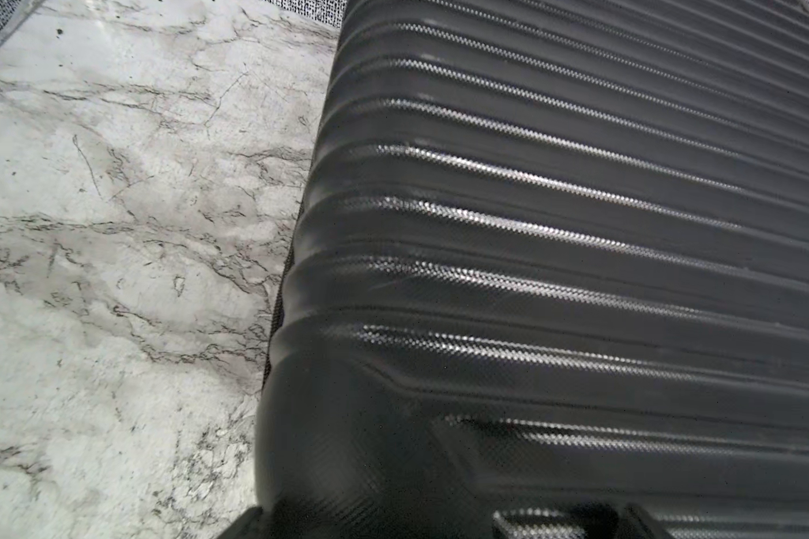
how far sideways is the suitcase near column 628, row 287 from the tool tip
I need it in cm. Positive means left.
-6.6
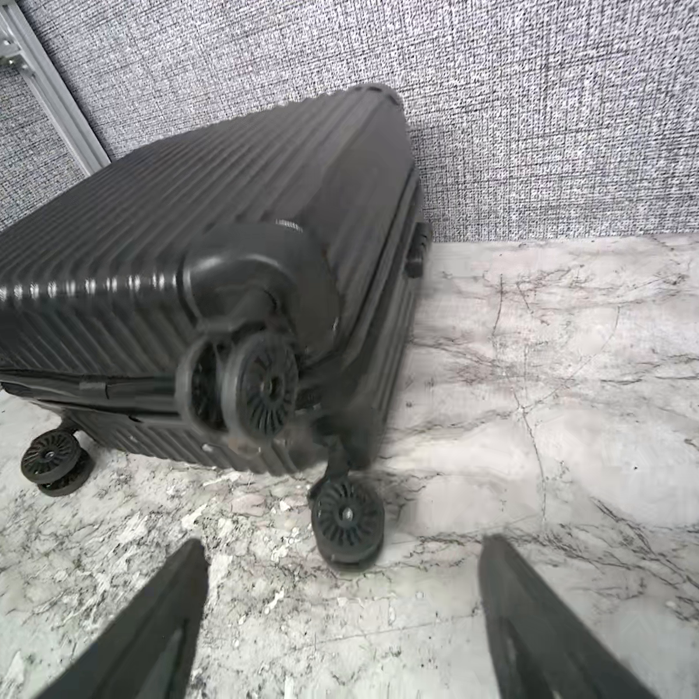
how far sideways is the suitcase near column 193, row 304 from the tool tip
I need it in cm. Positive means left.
8.7
